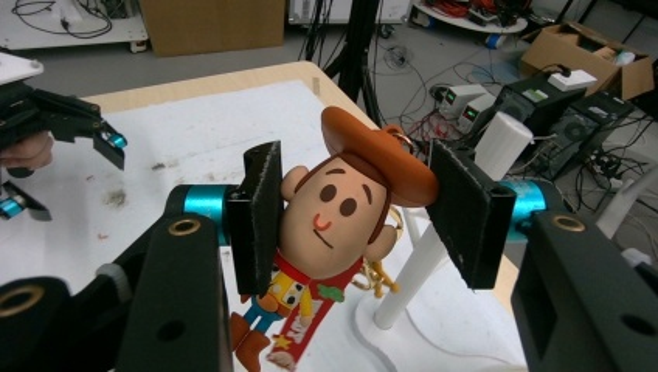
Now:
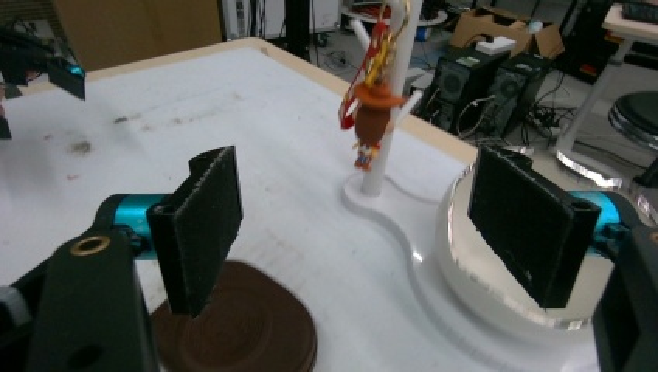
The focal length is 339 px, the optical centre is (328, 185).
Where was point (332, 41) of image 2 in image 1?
[397, 34]
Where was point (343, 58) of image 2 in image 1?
[404, 56]
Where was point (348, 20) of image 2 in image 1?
[418, 13]
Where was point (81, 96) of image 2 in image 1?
[120, 164]
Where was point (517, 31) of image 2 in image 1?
[602, 60]
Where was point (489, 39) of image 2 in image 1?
[566, 72]
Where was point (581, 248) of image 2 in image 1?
on the gripper
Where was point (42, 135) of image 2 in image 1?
[85, 175]
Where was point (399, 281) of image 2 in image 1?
out of view
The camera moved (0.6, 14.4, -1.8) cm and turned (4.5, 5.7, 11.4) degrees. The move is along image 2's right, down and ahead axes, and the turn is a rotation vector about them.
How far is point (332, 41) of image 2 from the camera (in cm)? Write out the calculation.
Match in image 1: (397, 34)
Lens distortion: small
Without the rotation = (397, 34) rotated by (-4.5, -5.7, -11.4) degrees = (334, 59)
Parallax in y = 59 − 41 = 18 px
Pixels from centre = 59 − 185 = -126 px
Depth = (focal length × move down − pixels from centre × move ahead) / parallax = (339 × 14.4 − (-126) × (-1.8)) / 18 = (4881.6 − 226.8) / 18 = 4654.8 / 18 = 258.6 cm
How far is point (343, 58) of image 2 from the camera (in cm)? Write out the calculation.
Match in image 1: (404, 56)
Lens distortion: small
Without the rotation = (404, 56) rotated by (-4.5, -5.7, -11.4) degrees = (345, 78)
Parallax in y = 78 − 58 = 20 px
Pixels from centre = 78 − 185 = -107 px
Depth = (focal length × move down − pixels from centre × move ahead) / parallax = (339 × 14.4 − (-107) × (-1.8)) / 20 = (4881.6 − 192.6) / 20 = 4689 / 20 = 234.4 cm
